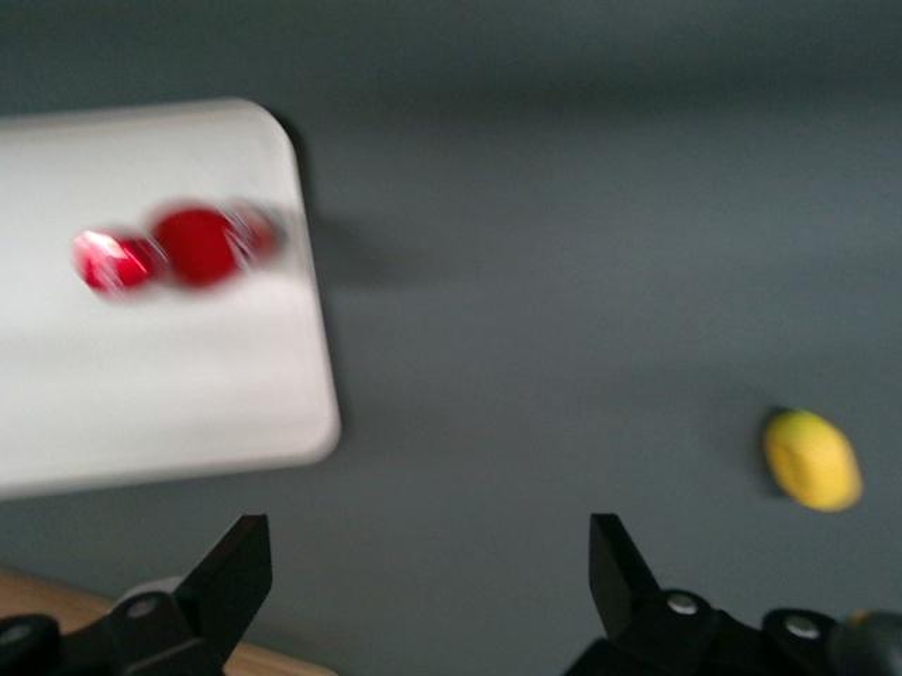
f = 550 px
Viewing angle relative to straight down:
14 deg
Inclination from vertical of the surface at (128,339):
90 deg
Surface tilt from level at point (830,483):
10 deg
